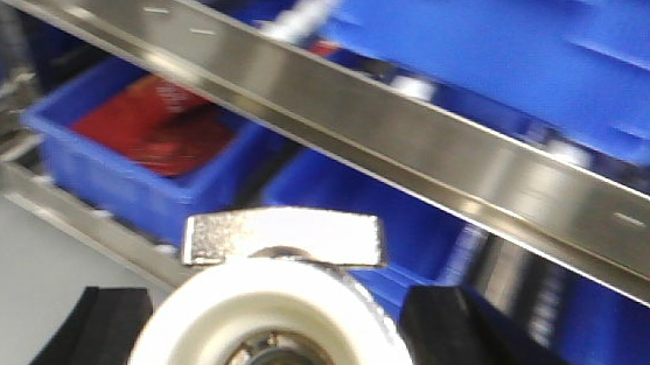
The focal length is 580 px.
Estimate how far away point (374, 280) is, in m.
0.914
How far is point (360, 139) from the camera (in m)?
0.542
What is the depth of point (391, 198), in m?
1.113
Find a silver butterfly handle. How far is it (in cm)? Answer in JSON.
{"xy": [281, 237], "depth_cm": 12.3}
